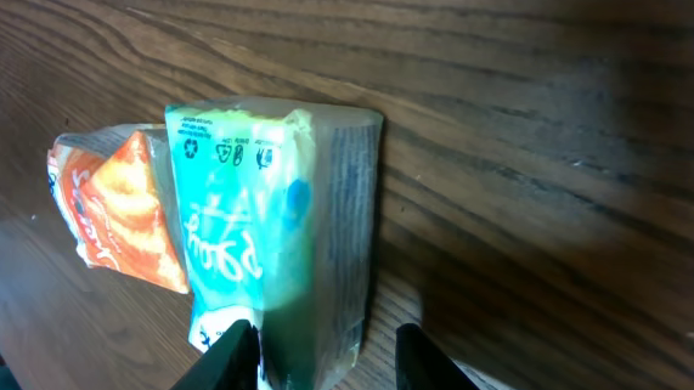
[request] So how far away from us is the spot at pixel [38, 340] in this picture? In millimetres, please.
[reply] 327mm.
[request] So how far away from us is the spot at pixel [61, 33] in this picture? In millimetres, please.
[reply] 183mm.
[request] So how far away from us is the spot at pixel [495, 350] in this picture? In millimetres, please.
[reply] 91mm.
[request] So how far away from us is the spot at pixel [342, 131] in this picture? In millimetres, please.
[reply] 82mm.
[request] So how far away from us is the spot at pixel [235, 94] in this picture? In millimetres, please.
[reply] 123mm.
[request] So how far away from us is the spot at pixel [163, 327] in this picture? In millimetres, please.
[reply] 185mm.
